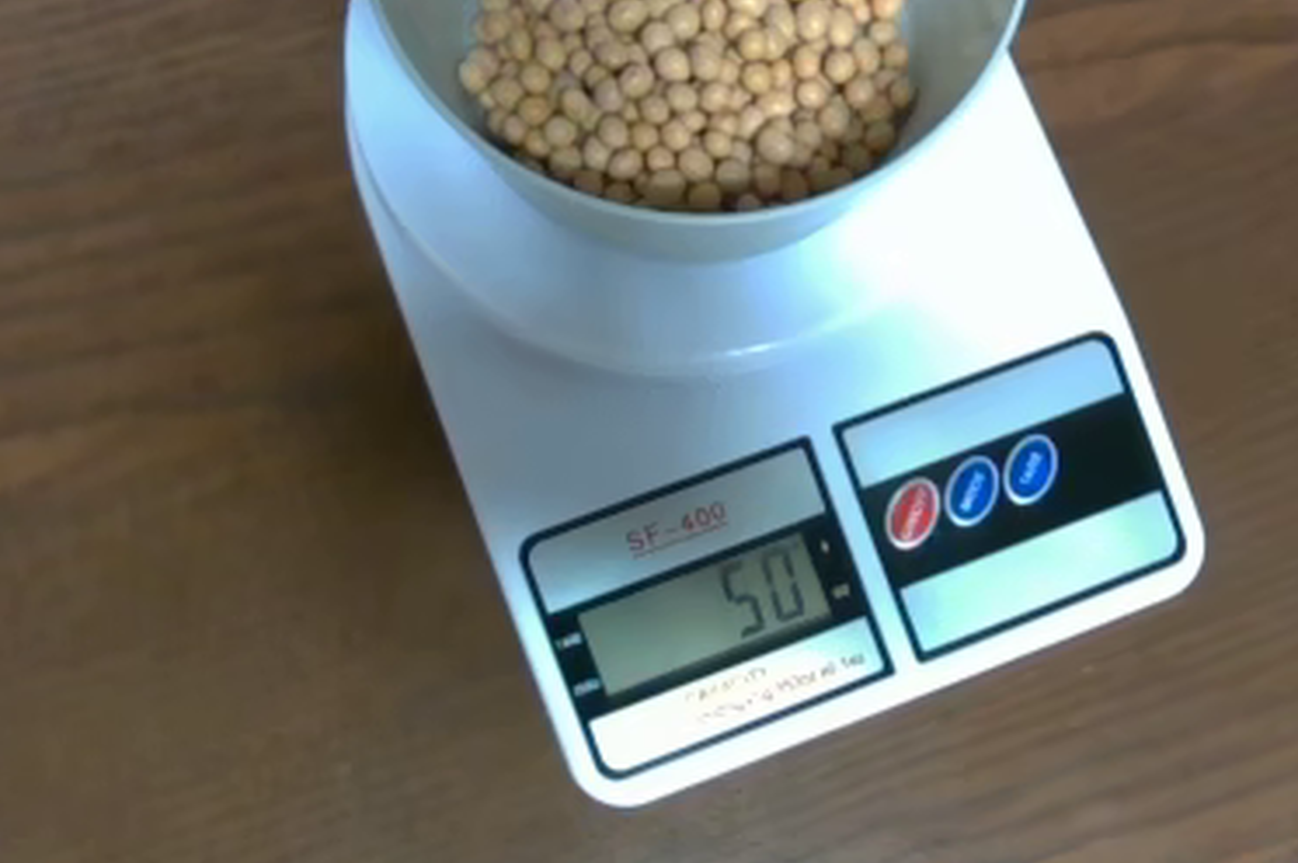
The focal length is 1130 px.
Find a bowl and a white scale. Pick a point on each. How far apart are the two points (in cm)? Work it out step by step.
Bowl: pixel (443, 19), depth ~ 21.9 cm
White scale: pixel (819, 468), depth ~ 25.3 cm
Offset across the image ~ 11.4 cm
Depth offset = 25.3 - 21.9 = 3.4 cm
Distance = sqrt(offset across the image**2 + depth offset**2) = sqrt(11.4**2 + 3.4**2) = 11.9 cm
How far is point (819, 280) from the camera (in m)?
0.241
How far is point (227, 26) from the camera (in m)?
0.276
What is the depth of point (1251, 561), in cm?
27.7
